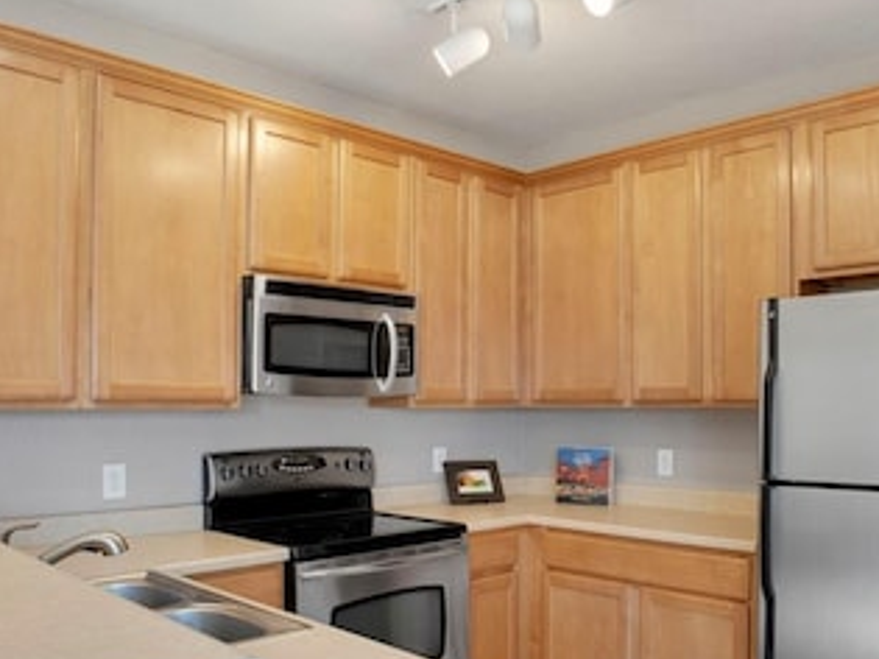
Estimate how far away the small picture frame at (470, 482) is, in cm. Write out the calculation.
Endpoints: (443, 481), (502, 481)
Physical size ≈ 26.3 cm
Size in pixels = 502 − 443 = 59 px
Focal length ≈ 850 px
Depth = focal length × physical size / size in pixels = 850 × 26.3 / 59 = 378.9 cm
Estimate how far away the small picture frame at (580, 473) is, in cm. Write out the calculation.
Endpoints: (554, 476), (613, 476)
Physical size ≈ 26.8 cm
Size in pixels = 613 − 554 = 59 px
Depth = focal length × physical size / size in pixels = 850 × 26.8 / 59 = 386.1 cm
